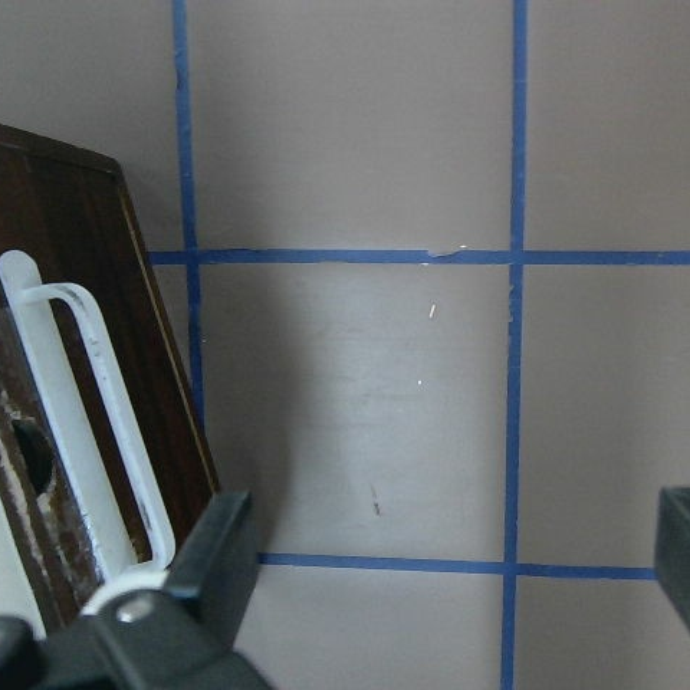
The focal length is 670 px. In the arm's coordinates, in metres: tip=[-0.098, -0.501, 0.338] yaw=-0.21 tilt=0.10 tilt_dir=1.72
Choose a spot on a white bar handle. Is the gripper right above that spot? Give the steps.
White bar handle: pixel (28, 293)
Going straight down, the gripper lands at: (449, 346)
Offset right in the picture ≈ -0.210 m
Offset up in the picture ≈ 0.046 m
Picture right, in the arm's axes = (cos(yaw), sin(yaw)) = (cos(-0.21), sin(-0.21)) = (0.978, -0.208)
Picture up, in the arm's axes = (-sin(yaw), cos(yaw)) = (0.208, 0.978)
Move = offset right × picture right + offset up × picture up = -0.210 × (0.978, -0.208) + 0.046 × (0.208, 0.978) = (-0.196, 0.089) m
Target = tip + move = (-0.098, -0.501) + (-0.196, 0.089) = (-0.294, -0.412) m
Length of the move = √((-0.196)² + 0.089²) = 0.215 m
Lined up (within 0.02 m)? 0.215 ≥ 0.02, so no
